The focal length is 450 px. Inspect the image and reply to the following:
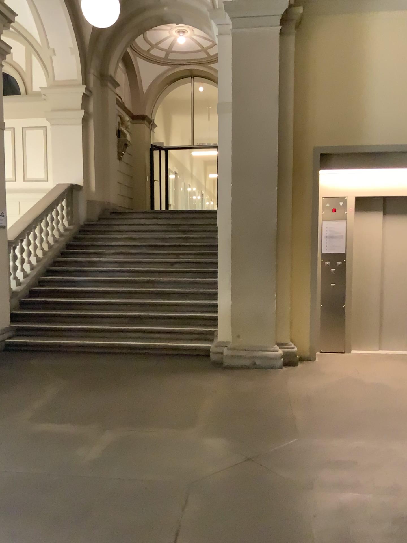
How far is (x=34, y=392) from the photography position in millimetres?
4453

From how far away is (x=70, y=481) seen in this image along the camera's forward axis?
2.89 metres

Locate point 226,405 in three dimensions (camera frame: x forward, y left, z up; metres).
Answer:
(4.17, -0.22, -1.29)

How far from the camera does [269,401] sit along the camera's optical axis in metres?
4.27

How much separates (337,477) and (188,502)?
0.99 metres

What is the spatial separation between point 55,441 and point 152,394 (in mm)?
1189

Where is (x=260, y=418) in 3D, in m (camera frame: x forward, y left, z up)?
(3.88, -0.50, -1.31)

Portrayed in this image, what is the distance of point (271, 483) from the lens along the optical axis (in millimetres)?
2855

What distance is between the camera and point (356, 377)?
493 centimetres

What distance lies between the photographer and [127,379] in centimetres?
488

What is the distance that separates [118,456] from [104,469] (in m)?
0.19

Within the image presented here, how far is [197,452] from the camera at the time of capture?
10.8 ft

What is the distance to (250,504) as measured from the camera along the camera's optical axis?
2637mm

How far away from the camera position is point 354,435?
3.54 meters

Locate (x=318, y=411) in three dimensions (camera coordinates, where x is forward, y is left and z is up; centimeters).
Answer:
(400, -102, -129)
